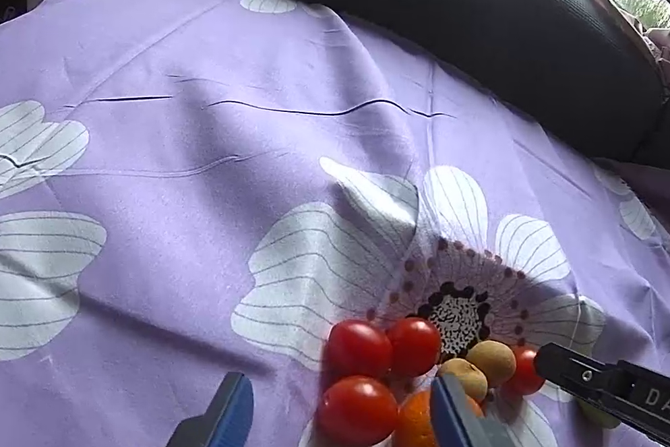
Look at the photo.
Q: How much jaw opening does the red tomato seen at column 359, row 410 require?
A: 0.032 m
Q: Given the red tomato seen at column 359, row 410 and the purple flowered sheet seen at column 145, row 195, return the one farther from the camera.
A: the purple flowered sheet
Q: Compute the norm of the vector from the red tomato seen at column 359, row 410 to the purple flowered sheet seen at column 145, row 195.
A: 0.145 m
